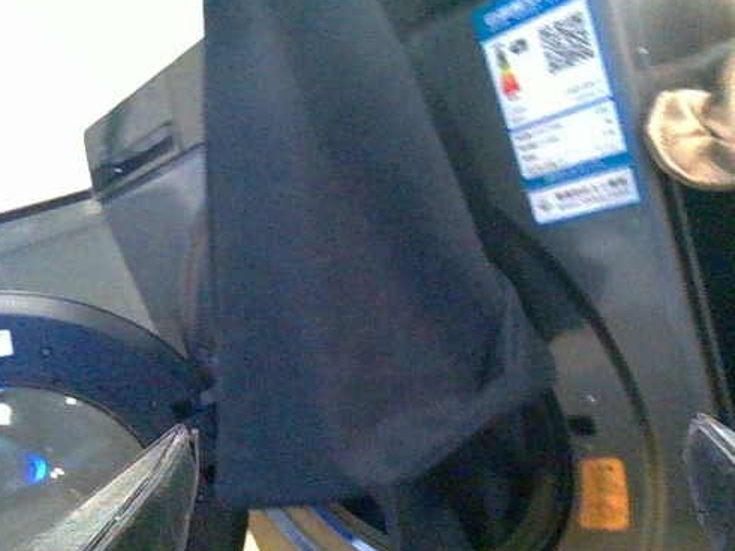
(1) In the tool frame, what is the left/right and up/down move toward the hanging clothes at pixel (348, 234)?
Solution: Left by 2.3 centimetres, then down by 5.0 centimetres
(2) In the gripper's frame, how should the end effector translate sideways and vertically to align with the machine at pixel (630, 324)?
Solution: Right by 14.1 centimetres, then down by 11.7 centimetres
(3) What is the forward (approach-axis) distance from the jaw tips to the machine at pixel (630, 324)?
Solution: Roughly 22.1 centimetres
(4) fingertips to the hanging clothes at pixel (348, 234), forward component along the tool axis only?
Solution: Roughly 19.6 centimetres
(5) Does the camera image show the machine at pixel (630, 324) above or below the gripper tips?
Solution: Above
